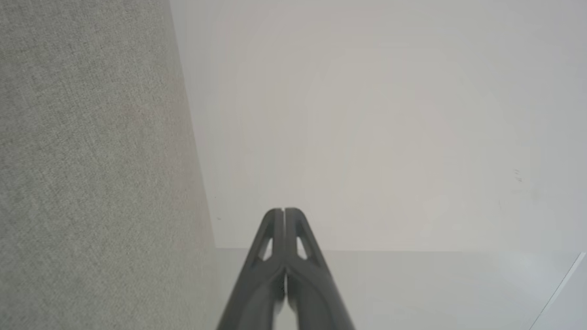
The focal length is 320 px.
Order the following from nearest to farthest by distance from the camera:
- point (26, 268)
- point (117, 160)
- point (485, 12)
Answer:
point (26, 268), point (117, 160), point (485, 12)

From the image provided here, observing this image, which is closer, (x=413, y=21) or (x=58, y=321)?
(x=58, y=321)

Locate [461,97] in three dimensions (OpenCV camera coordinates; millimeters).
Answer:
(287, -116, 555)

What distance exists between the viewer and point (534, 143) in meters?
0.579

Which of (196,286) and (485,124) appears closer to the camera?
(196,286)

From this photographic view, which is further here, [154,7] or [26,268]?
[154,7]

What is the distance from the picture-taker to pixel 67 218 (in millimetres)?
179

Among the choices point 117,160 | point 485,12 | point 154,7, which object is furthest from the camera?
point 485,12

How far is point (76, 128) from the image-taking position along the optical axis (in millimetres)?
189

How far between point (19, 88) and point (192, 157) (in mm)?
273

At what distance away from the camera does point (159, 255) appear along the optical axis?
0.296m

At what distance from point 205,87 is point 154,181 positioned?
1.215ft

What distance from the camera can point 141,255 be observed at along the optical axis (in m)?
0.260

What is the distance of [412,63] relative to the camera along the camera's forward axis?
54.0 cm

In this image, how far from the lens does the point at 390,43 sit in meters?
0.532

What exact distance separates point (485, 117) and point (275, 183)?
41.2 centimetres

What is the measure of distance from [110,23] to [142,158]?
4.14 inches

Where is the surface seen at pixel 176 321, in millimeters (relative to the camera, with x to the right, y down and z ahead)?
(-125, 168, 329)

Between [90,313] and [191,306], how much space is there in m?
0.205

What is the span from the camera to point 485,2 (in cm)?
49.5

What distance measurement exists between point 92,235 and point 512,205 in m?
0.721

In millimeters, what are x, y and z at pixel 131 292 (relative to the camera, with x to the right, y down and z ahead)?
(-127, 100, 241)

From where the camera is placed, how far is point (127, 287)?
238mm
